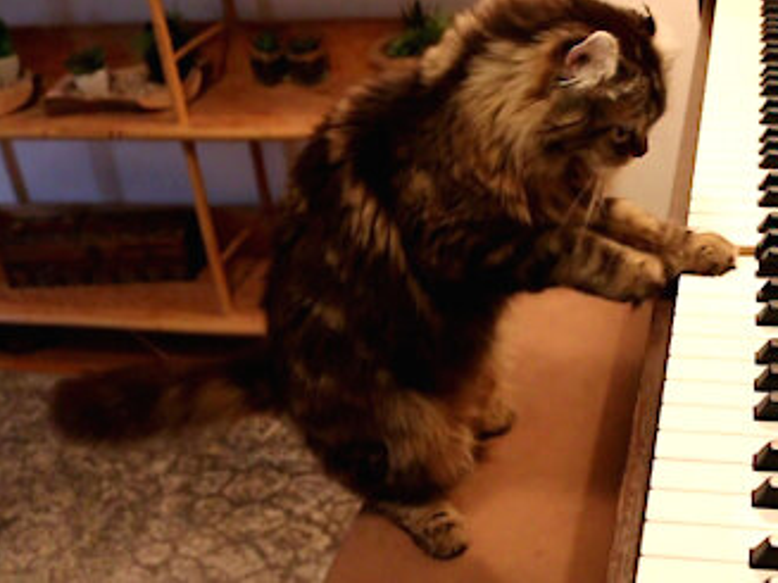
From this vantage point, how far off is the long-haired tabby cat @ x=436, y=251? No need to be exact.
approx. 0.89 metres

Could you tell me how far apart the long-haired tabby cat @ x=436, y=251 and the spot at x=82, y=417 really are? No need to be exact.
approx. 0.28 metres

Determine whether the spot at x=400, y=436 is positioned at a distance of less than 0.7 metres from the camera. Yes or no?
no

